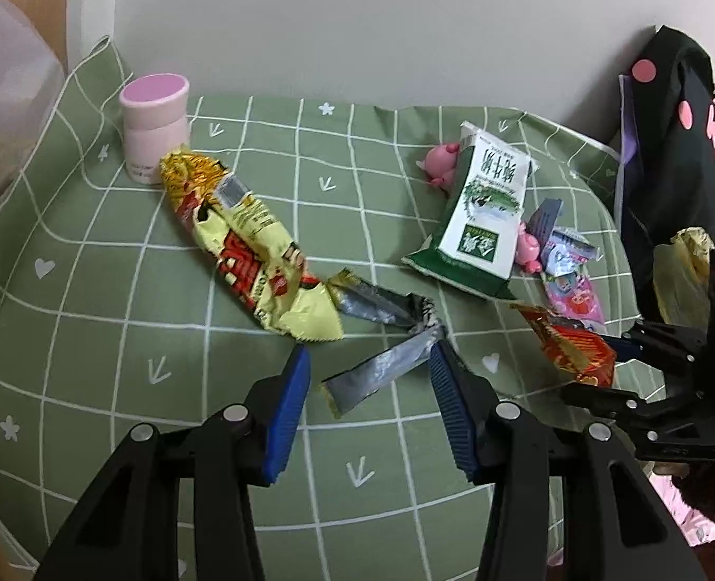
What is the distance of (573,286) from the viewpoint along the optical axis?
10.05 inches

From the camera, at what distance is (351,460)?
143 millimetres

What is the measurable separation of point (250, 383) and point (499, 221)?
0.193 meters

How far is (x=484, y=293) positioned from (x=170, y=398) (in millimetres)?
197

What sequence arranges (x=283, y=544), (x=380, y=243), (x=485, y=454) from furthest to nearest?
1. (x=380, y=243)
2. (x=283, y=544)
3. (x=485, y=454)

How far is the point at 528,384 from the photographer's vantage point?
0.648 feet

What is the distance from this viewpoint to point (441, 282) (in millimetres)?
222

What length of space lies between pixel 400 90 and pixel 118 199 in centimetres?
27.1

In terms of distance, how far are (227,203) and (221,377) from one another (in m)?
0.096

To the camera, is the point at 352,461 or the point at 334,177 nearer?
the point at 352,461

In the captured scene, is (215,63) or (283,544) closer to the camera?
(283,544)

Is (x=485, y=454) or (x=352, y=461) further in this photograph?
(x=352, y=461)

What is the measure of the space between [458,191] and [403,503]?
0.208 metres

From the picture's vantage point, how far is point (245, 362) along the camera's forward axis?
152 mm

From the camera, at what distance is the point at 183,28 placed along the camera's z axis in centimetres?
17.9

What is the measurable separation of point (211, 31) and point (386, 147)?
0.203 meters

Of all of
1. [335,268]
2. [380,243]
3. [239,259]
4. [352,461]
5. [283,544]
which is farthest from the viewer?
[380,243]

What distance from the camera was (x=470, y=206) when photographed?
21.7 cm

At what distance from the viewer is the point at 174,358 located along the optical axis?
140mm

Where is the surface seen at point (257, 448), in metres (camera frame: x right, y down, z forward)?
(-0.025, 0.039, 0.071)

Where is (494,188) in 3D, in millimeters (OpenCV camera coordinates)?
(106, -79, 226)

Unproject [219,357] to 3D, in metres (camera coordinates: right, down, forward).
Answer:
(-0.068, 0.034, 0.149)

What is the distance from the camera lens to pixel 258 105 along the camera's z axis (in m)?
0.254
